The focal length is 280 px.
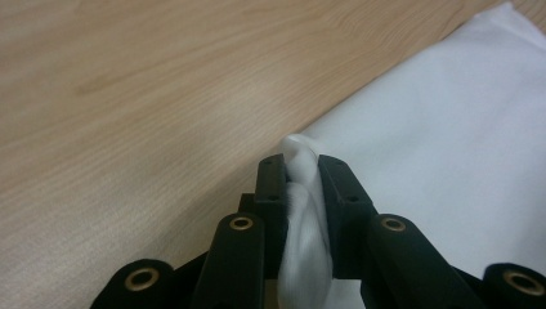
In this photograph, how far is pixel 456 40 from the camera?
0.673 feet

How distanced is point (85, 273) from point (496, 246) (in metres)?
0.177

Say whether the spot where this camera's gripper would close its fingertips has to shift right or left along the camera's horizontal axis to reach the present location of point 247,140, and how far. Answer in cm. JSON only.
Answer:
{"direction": "left", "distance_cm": 2.3}

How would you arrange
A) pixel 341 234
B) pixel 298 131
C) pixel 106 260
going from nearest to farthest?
pixel 341 234, pixel 106 260, pixel 298 131

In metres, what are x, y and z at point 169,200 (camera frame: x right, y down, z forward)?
(-0.046, 0.021, 0.125)

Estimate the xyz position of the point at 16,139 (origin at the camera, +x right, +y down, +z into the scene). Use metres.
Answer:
(-0.116, -0.007, 0.125)

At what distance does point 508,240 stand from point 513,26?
189 mm

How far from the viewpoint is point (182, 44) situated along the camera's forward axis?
0.560ft

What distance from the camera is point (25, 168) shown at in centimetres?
12.0

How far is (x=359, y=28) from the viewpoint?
0.692ft

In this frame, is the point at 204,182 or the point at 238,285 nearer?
the point at 238,285

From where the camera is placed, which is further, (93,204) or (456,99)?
(456,99)

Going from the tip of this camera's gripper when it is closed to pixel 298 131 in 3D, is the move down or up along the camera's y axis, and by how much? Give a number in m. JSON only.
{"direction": "up", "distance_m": 0.019}

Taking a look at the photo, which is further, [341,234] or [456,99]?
[456,99]

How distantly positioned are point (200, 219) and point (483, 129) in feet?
0.587

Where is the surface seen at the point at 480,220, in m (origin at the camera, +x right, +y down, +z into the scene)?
(0.103, 0.033, 0.136)

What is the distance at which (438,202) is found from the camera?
13.7 centimetres

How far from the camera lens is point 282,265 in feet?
0.249

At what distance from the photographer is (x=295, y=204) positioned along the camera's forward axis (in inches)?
3.36

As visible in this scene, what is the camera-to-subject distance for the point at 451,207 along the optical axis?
0.137m

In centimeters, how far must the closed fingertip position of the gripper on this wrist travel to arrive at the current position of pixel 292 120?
5.3

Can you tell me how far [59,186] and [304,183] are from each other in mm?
106

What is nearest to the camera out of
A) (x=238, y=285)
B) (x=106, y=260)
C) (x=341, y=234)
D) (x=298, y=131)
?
(x=238, y=285)

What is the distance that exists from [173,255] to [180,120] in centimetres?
6.7

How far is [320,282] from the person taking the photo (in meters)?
0.078

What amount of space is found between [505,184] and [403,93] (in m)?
0.077

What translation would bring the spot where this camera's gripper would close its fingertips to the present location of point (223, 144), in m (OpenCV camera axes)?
(-0.036, -0.012, 0.031)
